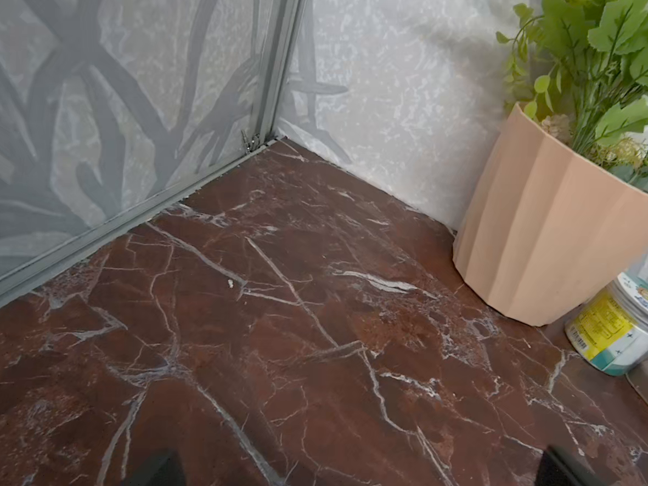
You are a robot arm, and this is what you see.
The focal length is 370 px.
Which object, point (x=556, y=440) or point (x=345, y=151), has more distance to the camera?
Answer: point (x=345, y=151)
Which object, point (x=7, y=210) or point (x=18, y=39), has more distance to the camera?
Answer: point (x=7, y=210)
Where along the depth axis is point (x=167, y=250), counting from the camera (meters)? Leave out the unit.
Answer: 0.33
Find the depth of point (x=544, y=154). Answer in meters. Leave out the unit.
Answer: 0.32
Can you measure point (x=18, y=39) to point (x=167, y=250) (meters)? Leave out the unit.
Answer: 0.16
From where this photo was taken, how far away is point (x=580, y=188) (meters)? Leave out the unit.
Answer: 0.31
